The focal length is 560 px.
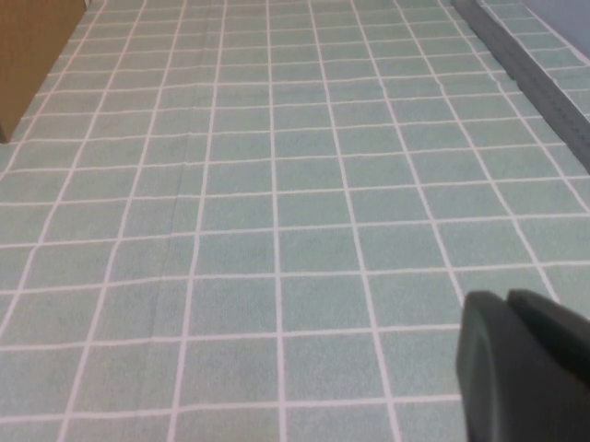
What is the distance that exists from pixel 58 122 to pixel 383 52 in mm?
303

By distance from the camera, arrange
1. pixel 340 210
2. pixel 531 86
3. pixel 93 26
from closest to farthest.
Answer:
pixel 340 210
pixel 531 86
pixel 93 26

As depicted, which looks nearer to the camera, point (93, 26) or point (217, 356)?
point (217, 356)

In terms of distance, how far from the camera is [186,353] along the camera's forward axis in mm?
278

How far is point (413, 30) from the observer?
57.9 cm

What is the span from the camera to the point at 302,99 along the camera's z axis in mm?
474

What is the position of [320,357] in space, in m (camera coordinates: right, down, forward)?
(0.016, 0.064, 0.273)

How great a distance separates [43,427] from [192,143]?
23.8cm

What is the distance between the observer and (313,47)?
55.7 cm

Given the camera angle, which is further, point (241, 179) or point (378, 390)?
point (241, 179)

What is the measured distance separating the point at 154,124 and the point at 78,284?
0.177 metres

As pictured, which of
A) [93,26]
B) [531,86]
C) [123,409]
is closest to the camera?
[123,409]

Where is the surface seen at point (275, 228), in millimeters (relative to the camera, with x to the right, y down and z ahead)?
(-8, 1, 348)

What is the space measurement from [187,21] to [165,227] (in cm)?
35.5

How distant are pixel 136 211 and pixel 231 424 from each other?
17.0cm

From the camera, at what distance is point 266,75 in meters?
0.513

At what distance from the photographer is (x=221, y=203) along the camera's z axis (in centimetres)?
36.8

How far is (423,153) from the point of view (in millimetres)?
407

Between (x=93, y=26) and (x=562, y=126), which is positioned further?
(x=93, y=26)

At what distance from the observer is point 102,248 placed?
33.9cm

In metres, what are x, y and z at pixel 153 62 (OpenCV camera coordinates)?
(-0.130, -0.161, 0.543)

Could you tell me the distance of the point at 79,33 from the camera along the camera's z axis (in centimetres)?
60.6

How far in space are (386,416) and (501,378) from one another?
0.178 metres
